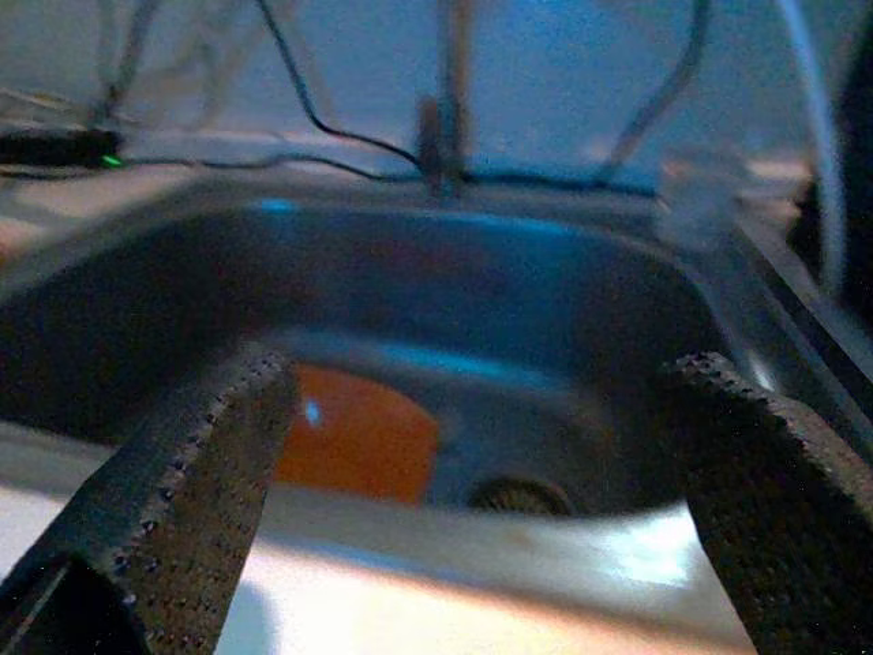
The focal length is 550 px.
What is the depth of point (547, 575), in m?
0.18
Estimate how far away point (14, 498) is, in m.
0.21
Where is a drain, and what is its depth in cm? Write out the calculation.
Position in the image: (512, 494)
Opposite edges: (473, 492), (567, 500)
Size in pixels = √((567 - 473)² + (500 - 492)²) = 94 px
Physical size ≈ 7.8 cm
Depth = focal length × physical size / size in pixels = 550 × 7.8 / 94 = 45.6 cm
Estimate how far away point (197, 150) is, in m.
0.65
